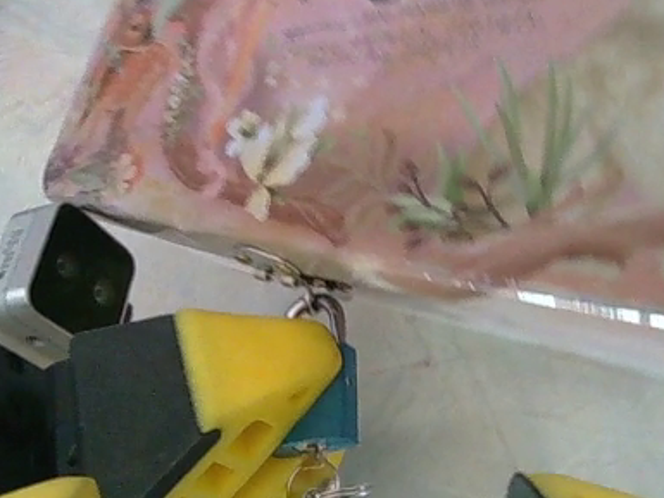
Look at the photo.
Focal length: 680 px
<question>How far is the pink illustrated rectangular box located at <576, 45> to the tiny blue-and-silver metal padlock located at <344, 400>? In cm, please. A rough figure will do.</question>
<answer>9</answer>
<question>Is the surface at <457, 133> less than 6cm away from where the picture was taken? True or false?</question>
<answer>False</answer>
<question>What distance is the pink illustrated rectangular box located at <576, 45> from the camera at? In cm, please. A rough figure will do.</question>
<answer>12</answer>
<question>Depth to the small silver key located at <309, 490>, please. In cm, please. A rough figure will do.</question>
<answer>18</answer>
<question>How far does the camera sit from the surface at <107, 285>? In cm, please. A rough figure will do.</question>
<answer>23</answer>
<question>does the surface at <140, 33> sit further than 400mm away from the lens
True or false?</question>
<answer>False</answer>
